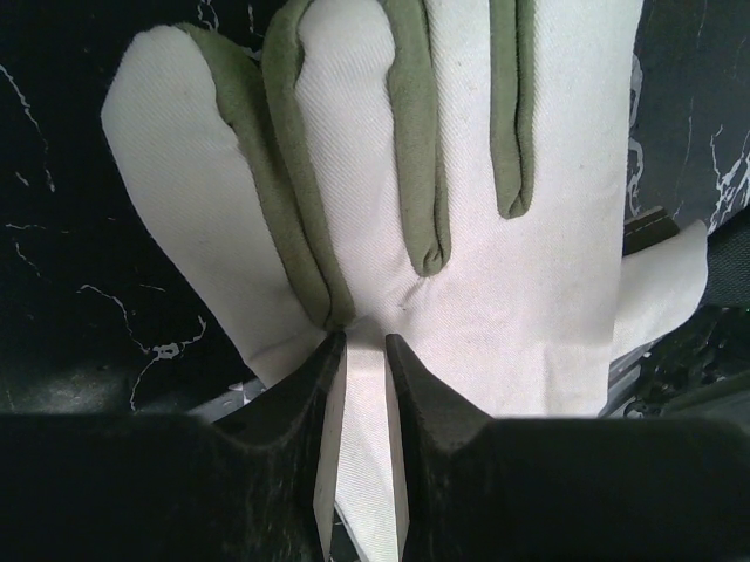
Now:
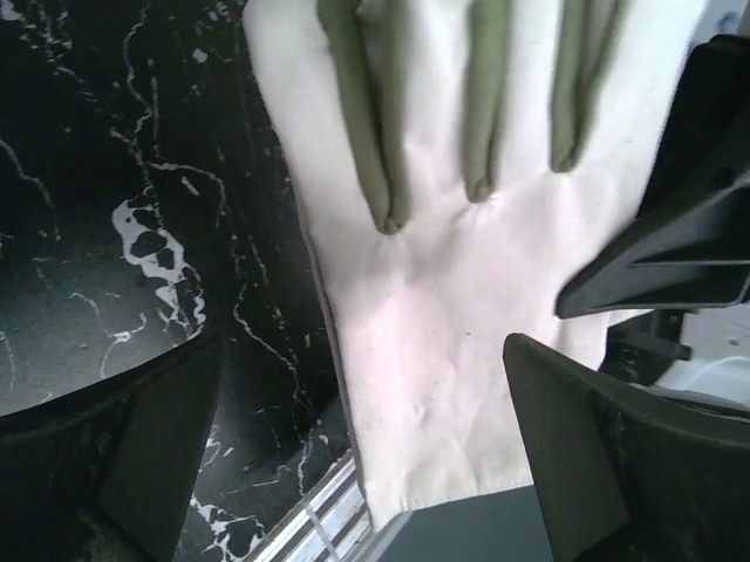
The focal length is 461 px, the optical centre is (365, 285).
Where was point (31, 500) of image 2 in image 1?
on the gripper
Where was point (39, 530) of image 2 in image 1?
on the gripper
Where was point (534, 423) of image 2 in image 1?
on the gripper
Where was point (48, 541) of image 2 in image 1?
on the gripper
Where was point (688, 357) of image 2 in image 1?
out of view
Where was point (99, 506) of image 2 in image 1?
on the gripper
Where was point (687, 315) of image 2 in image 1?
out of view
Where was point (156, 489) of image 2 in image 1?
on the gripper
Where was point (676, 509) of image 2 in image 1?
on the gripper
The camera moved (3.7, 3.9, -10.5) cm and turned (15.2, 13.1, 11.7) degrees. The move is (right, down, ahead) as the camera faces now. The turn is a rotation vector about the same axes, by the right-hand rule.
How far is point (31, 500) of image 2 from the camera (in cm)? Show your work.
Same point in image 1: it moves with the camera, so can't triangulate
Estimated depth ≈ 6.5 cm
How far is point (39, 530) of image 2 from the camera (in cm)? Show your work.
Same point in image 1: it moves with the camera, so can't triangulate
Estimated depth ≈ 6.9 cm
